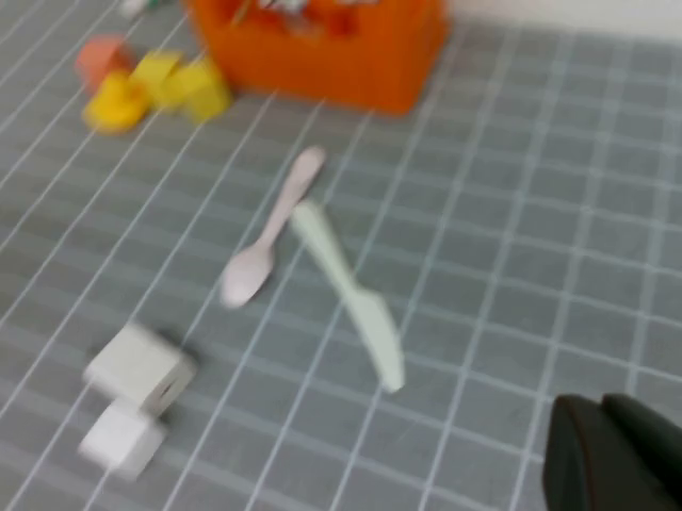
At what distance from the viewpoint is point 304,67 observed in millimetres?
554

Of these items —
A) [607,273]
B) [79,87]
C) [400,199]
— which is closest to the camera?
[607,273]

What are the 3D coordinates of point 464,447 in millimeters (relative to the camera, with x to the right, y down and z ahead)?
(78, 107, 390)

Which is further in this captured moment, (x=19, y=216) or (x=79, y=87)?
(x=79, y=87)

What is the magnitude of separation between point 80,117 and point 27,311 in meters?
0.235

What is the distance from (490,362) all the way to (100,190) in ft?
1.236

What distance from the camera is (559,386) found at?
1.318 feet

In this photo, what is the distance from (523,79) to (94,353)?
0.422 meters

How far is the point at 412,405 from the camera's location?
41.0 centimetres

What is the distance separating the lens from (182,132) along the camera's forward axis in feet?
1.968

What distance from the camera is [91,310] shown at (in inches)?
19.51

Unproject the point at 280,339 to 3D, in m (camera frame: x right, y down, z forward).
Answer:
(-0.038, 0.047, 0.452)

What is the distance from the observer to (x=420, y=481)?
15.08 inches

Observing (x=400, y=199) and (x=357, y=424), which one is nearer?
(x=357, y=424)

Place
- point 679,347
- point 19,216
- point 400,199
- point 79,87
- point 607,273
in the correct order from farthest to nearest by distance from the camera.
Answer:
point 79,87, point 19,216, point 400,199, point 607,273, point 679,347

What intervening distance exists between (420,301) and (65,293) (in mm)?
280

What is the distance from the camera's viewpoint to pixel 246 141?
577 millimetres

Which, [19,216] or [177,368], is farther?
[19,216]

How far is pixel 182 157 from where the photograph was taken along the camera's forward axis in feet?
1.935

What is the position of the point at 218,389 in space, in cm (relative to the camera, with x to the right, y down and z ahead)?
(-7.9, 8.0, 43.7)

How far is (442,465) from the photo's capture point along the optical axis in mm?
386

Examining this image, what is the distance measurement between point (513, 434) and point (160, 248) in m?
0.304

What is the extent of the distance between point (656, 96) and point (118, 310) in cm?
46.5
